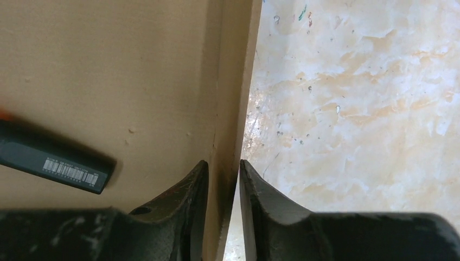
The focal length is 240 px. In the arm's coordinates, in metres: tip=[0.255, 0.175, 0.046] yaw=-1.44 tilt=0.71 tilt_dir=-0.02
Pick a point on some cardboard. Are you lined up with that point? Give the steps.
Cardboard: at (127, 72)
Going straight down, the gripper lands at: (223, 164)
Error right in the picture ≈ -0.062 m
Error up in the picture ≈ 0.058 m
Picture right, in the arm's axes = (cos(yaw), sin(yaw)) = (cos(-1.44), sin(-1.44)) = (0.130, -0.991)
Picture up, in the arm's axes = (-sin(yaw), cos(yaw)) = (0.991, 0.130)
Move = error right · picture right + error up · picture up = -0.062 · (0.130, -0.991) + 0.058 · (0.991, 0.130) = (0.049, 0.069) m
New position = tip + move = (0.255, 0.175) + (0.049, 0.069) = (0.304, 0.244) m
Length of the move = √(0.049² + 0.069²) = 0.085 m
Lined up (within 0.02 m)? 0.085 ≥ 0.02, so no
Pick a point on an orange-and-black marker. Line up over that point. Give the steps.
Orange-and-black marker: at (34, 153)
Going straight down, the gripper lands at: (223, 164)
Error right in the picture ≈ -0.118 m
Error up in the picture ≈ 0.006 m
Picture right, in the arm's axes = (cos(yaw), sin(yaw)) = (cos(-1.44), sin(-1.44)) = (0.130, -0.991)
Picture up, in the arm's axes = (-sin(yaw), cos(yaw)) = (0.991, 0.130)
Move = error right · picture right + error up · picture up = -0.118 · (0.130, -0.991) + 0.006 · (0.991, 0.130) = (-0.009, 0.118) m
New position = tip + move = (0.255, 0.175) + (-0.009, 0.118) = (0.246, 0.293) m
Length of the move = √((-0.009)² + 0.118²) = 0.118 m
Lined up already (within 0.02 m)? 0.118 ≥ 0.02, so no
